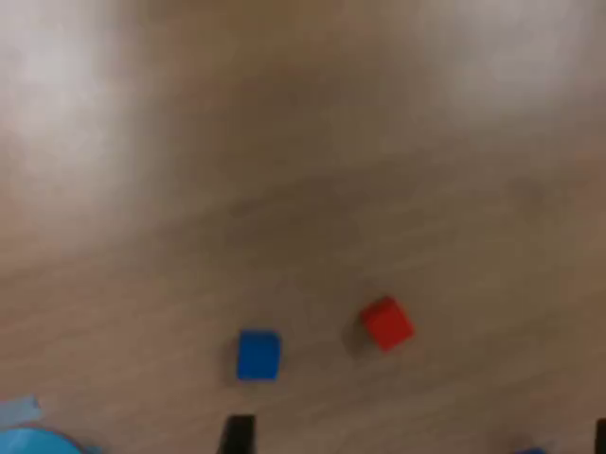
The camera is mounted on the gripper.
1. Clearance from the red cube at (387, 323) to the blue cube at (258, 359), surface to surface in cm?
6
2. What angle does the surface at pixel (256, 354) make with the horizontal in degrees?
7
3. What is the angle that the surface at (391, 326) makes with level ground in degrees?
6
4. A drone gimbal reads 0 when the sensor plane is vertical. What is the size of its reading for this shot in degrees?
82
